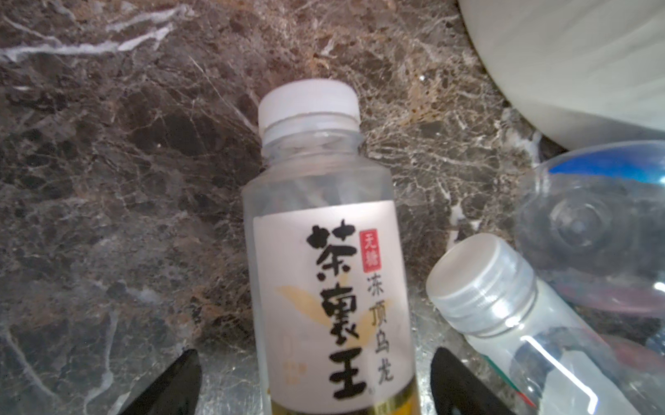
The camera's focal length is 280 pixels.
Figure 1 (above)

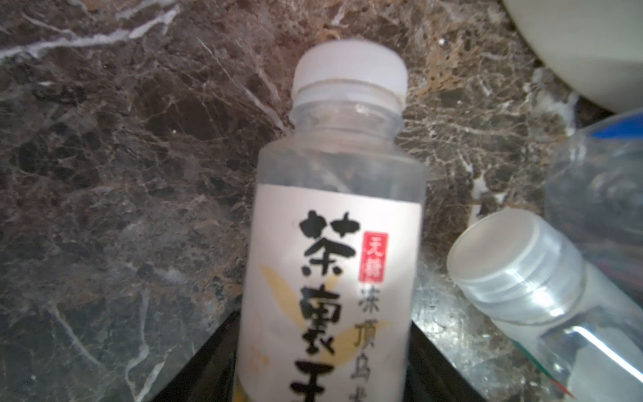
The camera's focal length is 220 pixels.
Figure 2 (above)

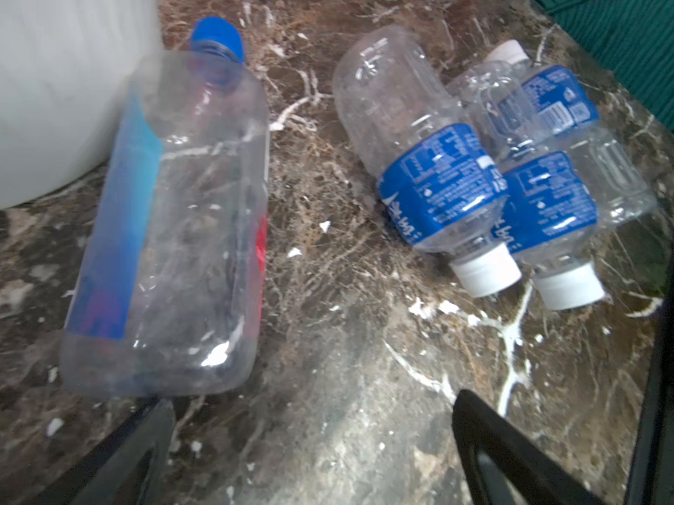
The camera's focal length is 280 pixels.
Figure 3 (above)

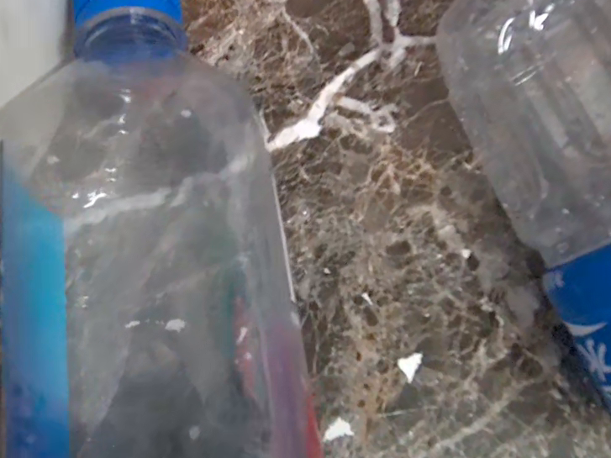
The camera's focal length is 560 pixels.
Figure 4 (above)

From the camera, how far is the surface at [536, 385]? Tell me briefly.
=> Somewhere near 180 millimetres.
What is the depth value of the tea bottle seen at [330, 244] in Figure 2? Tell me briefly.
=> Roughly 58 millimetres from the viewpoint.
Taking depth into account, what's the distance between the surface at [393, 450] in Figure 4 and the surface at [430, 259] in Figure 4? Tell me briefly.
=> roughly 55 millimetres
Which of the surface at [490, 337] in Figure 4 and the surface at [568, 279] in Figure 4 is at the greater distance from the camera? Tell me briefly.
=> My answer is the surface at [490, 337] in Figure 4.
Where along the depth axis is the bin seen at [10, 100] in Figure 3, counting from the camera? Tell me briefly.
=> 91 millimetres from the camera.
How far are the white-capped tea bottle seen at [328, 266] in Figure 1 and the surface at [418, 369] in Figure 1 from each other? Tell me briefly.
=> Roughly 99 millimetres in a straight line.
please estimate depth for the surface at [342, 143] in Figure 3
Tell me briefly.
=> About 216 millimetres.
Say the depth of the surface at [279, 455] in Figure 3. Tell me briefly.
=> Roughly 142 millimetres.
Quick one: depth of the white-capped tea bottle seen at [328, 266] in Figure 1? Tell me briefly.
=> The white-capped tea bottle seen at [328, 266] in Figure 1 sits about 82 millimetres away.
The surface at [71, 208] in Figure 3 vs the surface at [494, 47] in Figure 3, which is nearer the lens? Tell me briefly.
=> The surface at [71, 208] in Figure 3 sits closer.
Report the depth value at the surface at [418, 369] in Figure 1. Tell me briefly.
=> Estimated at 146 millimetres.
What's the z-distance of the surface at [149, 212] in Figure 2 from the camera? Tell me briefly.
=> Its depth is about 109 millimetres.
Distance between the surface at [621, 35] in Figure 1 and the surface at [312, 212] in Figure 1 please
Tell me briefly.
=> Approximately 126 millimetres.
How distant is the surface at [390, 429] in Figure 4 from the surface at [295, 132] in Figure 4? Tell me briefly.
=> 91 millimetres
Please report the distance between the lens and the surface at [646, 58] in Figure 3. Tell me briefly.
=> 435 millimetres, roughly.
